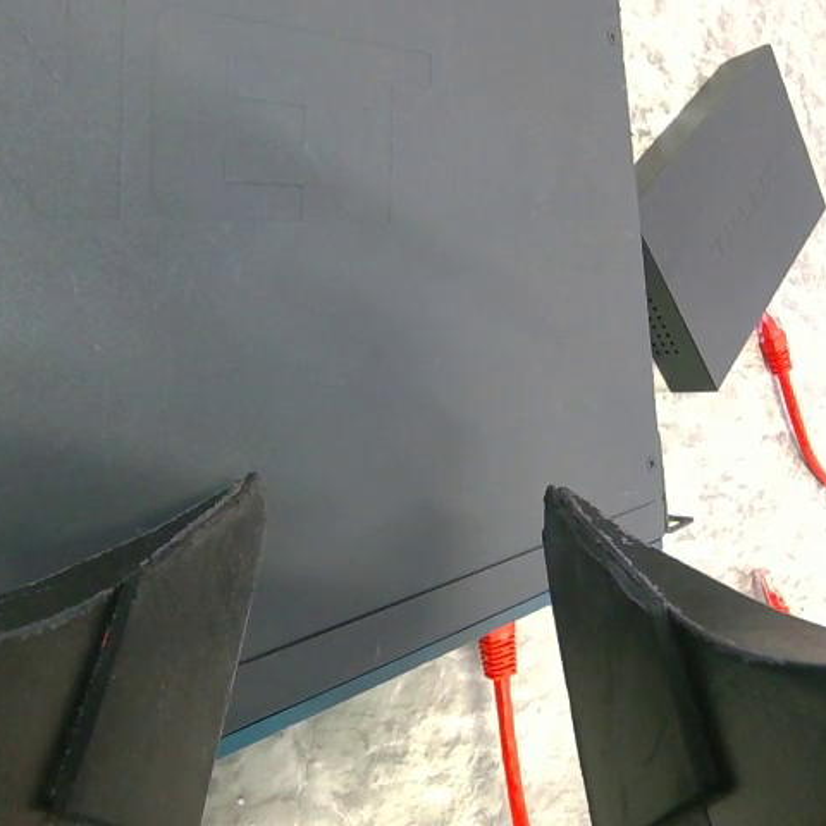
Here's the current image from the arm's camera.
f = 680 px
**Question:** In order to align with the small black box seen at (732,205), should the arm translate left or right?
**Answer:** right

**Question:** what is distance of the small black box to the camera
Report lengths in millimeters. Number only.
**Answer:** 321

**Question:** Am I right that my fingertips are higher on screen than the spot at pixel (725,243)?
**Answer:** no

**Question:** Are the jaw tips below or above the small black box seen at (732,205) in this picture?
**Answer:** below

